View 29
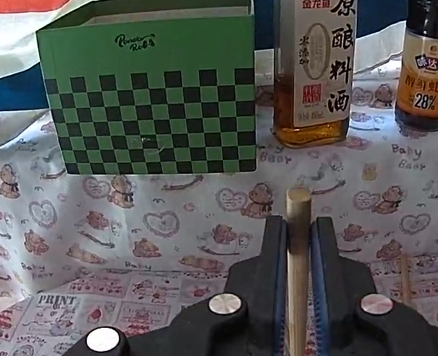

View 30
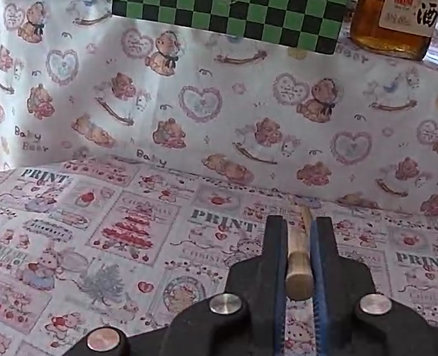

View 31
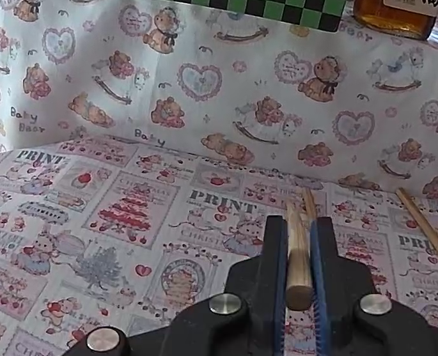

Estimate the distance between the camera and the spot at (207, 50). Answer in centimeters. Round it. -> 30 cm
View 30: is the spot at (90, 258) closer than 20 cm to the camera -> no
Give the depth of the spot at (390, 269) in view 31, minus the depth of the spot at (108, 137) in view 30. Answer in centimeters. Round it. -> -9 cm
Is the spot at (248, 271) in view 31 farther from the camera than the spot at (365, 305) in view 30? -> yes
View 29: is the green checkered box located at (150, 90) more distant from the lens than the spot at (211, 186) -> no
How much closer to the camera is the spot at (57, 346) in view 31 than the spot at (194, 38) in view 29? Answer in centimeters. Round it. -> 7 cm
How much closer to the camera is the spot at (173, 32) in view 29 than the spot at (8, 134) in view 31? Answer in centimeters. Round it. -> 10 cm
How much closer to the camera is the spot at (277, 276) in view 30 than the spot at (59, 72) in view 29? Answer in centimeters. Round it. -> 20 cm
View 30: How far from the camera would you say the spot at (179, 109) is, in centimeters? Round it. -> 33 cm
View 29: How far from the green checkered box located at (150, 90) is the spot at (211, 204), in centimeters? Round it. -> 13 cm
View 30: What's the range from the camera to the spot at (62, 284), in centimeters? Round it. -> 24 cm
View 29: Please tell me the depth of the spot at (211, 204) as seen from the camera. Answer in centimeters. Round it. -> 37 cm
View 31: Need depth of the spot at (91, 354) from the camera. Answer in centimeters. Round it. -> 7 cm
